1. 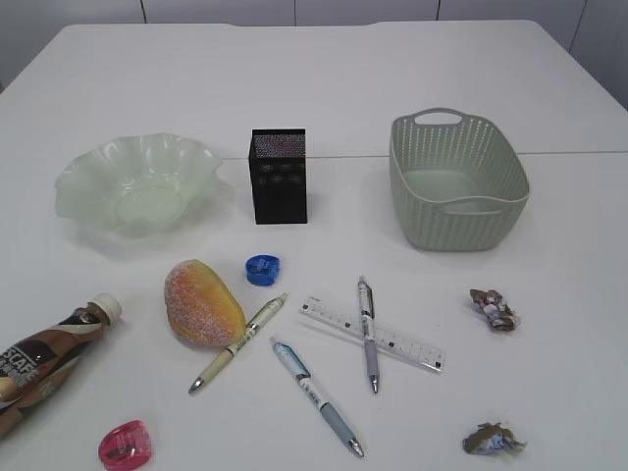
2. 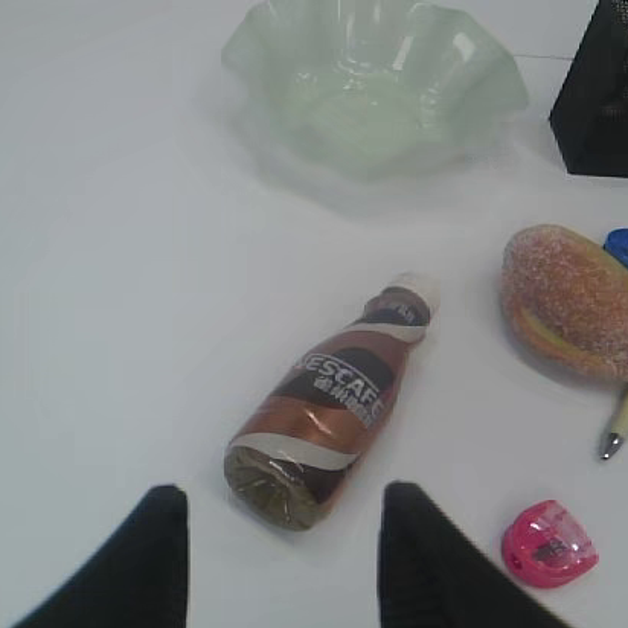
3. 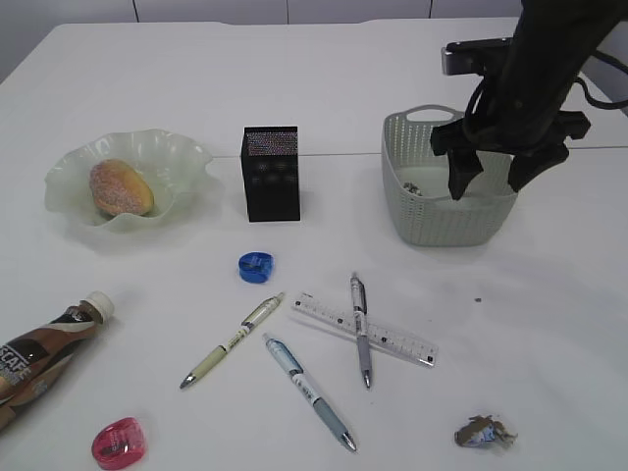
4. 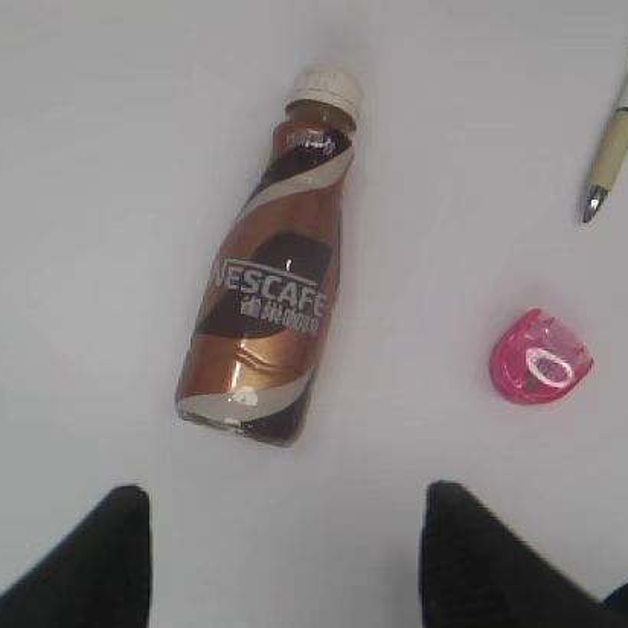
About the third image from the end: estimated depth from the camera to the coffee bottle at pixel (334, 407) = 35.1 cm
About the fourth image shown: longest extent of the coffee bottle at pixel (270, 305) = 16.0 cm
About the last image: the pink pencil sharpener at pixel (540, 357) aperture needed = 4.2 cm
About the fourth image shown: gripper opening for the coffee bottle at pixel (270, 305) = 4.9 cm
